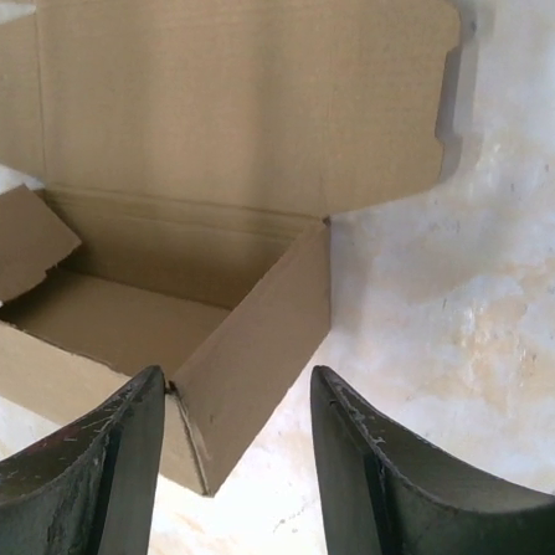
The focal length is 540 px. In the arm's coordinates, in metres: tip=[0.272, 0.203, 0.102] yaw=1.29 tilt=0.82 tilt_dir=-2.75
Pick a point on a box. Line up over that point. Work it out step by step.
Box: pixel (210, 121)
Going straight down, the gripper lands at: (362, 305)
Error right in the picture ≈ -0.074 m
Error up in the picture ≈ 0.074 m
Picture right, in the arm's axes = (cos(yaw), sin(yaw)) = (cos(1.29), sin(1.29)) = (0.277, 0.961)
Picture up, in the arm's axes = (-sin(yaw), cos(yaw)) = (-0.961, 0.277)
Move = error right × picture right + error up × picture up = -0.074 × (0.277, 0.961) + 0.074 × (-0.961, 0.277) = (-0.092, -0.051) m
New position = tip + move = (0.272, 0.203) + (-0.092, -0.051) = (0.180, 0.152) m
Distance to move = √((-0.092)² + (-0.051)²) = 0.105 m
Already lined up (within 0.02 m)? 0.105 ≥ 0.02, so no
